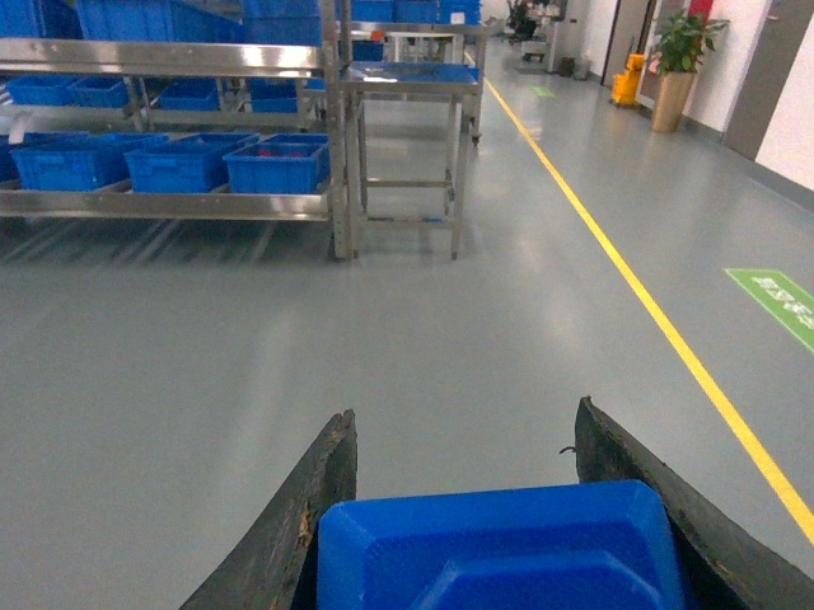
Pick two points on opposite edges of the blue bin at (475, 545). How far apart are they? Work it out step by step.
Actual size ≈ 4.5 cm
Endpoints: (319, 545), (673, 545)
Size in pixels = 673 − 319 = 354 px
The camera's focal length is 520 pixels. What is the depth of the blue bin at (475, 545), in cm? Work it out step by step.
Depth = focal length × actual size ÷ size in pixels = 520 × 4.5 ÷ 354 = 6.6 cm
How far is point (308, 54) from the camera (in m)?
1.780
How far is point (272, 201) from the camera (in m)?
2.077
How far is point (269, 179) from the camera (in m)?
2.046
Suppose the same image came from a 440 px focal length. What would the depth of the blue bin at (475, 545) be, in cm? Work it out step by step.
Depth = focal length × actual size ÷ size in pixels = 440 × 4.5 ÷ 354 = 5.6 cm
